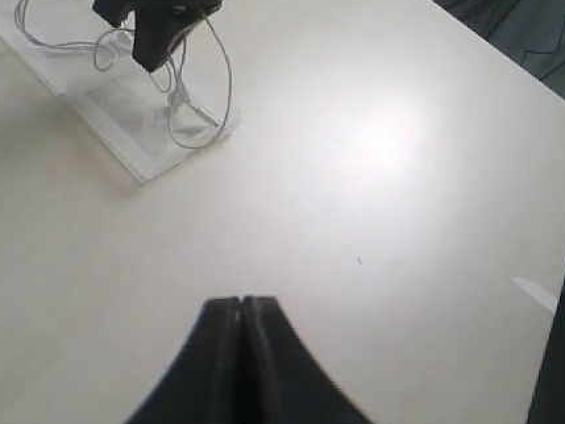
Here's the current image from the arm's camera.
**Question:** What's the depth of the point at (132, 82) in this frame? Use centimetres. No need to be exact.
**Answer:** Around 50 centimeters

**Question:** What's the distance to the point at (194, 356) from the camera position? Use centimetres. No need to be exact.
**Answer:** Around 9 centimeters

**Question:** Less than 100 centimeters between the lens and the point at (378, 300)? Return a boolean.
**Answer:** True

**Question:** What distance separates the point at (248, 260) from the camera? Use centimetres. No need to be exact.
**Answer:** Around 45 centimeters

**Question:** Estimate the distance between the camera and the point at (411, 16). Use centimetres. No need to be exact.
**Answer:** Around 80 centimeters

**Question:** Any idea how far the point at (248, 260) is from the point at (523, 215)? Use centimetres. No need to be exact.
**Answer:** Around 32 centimeters

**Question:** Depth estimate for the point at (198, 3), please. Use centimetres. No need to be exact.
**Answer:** Around 39 centimeters

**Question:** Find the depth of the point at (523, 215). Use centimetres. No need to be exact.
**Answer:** Around 64 centimeters

